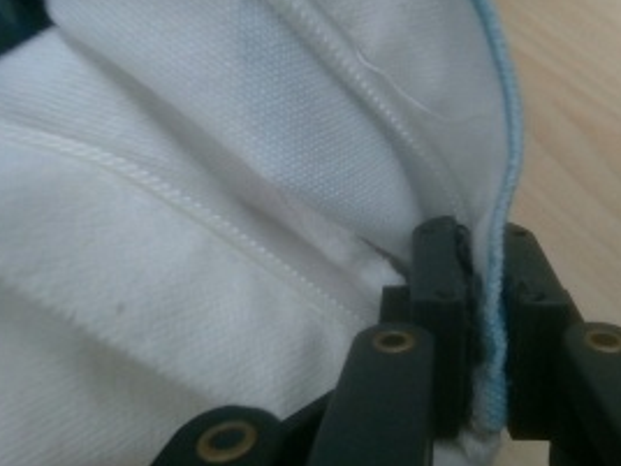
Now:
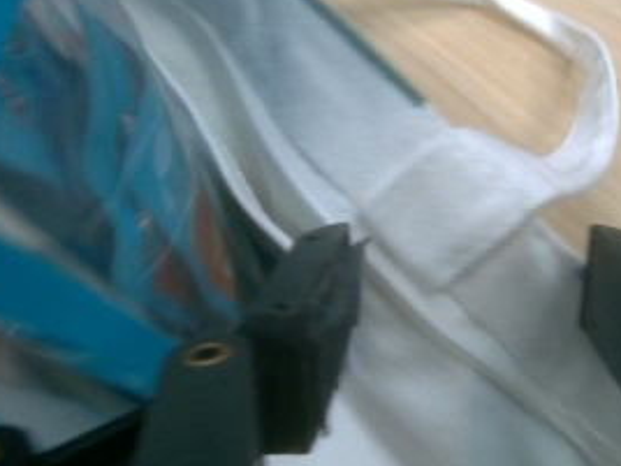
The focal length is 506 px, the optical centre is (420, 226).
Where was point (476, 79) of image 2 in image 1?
out of view
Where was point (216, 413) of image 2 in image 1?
on the gripper
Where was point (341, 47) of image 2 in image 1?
out of view
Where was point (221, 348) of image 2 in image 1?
on the gripper
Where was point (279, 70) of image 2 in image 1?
out of view
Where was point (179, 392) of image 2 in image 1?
on the gripper
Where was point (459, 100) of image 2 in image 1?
out of view
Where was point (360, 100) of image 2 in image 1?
out of view
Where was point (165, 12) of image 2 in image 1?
out of view
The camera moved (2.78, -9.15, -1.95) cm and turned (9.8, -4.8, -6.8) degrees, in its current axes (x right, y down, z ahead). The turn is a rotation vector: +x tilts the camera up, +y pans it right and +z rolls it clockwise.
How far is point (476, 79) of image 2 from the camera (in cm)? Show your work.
Same point in image 1: out of view, so can't triangulate
Depth ~ 27.0 cm
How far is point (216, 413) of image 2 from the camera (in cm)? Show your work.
Same point in image 1: it moves with the camera, so can't triangulate
Depth ~ 5.7 cm
